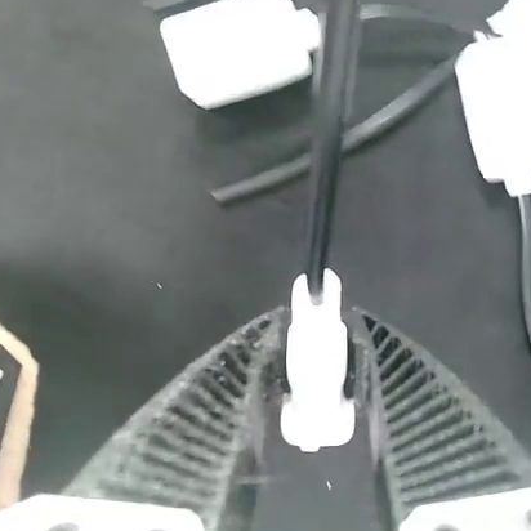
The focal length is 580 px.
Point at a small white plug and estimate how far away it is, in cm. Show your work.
Position in the image: (317, 414)
Endpoints: (318, 303), (318, 449)
Span in the image = 449 - 303 = 146 px
Actual span ≈ 3.1 cm
Depth = focal length × actual span / span in the image = 580 × 3.1 / 146 = 12.3 cm
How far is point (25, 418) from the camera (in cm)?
23.8
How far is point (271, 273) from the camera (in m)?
0.242
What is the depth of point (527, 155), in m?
0.230
